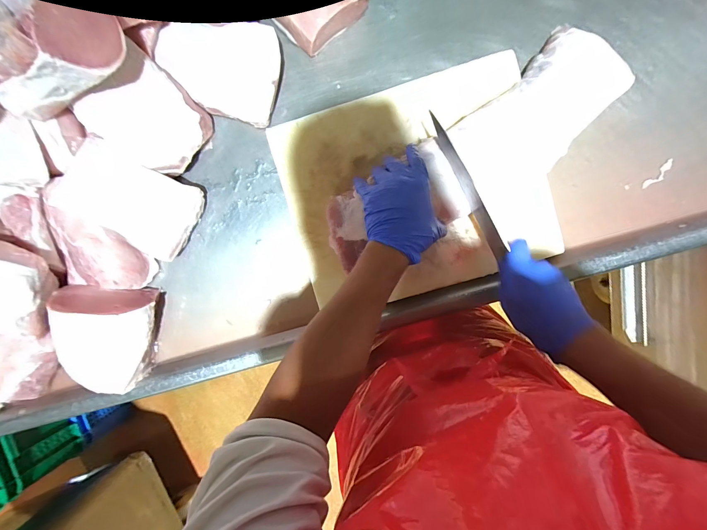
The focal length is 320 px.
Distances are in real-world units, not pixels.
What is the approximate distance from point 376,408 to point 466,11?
58.0cm

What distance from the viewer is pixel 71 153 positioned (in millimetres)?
467

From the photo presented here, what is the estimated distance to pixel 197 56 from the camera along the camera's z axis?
1.541 feet

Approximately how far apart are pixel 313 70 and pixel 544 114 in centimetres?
34.5

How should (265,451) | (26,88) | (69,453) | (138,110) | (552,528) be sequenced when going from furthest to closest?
(69,453) > (138,110) > (26,88) > (265,451) > (552,528)

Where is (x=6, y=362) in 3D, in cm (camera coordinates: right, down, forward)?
(-52.7, 14.9, 49.1)

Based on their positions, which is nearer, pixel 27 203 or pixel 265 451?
pixel 265 451

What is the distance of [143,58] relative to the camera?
43.9cm

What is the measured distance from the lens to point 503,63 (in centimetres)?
46.7

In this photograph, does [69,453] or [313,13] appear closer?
[313,13]

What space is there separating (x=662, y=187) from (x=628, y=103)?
0.448 feet

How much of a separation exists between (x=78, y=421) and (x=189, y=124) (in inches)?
53.34

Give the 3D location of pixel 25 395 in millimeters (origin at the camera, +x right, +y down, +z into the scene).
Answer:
(-522, 208, 515)

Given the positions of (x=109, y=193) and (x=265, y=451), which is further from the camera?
(x=109, y=193)

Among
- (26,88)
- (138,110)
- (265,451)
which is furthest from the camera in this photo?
(138,110)

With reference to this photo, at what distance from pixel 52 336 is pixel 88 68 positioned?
364 millimetres

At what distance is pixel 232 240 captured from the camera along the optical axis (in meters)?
0.528

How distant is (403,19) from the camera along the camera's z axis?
49.1cm

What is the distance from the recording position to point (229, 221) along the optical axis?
527 mm

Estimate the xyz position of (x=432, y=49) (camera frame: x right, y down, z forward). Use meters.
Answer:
(0.120, -0.328, 0.492)

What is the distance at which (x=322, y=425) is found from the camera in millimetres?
313

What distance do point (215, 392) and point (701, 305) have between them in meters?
1.685

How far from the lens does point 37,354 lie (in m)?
0.483
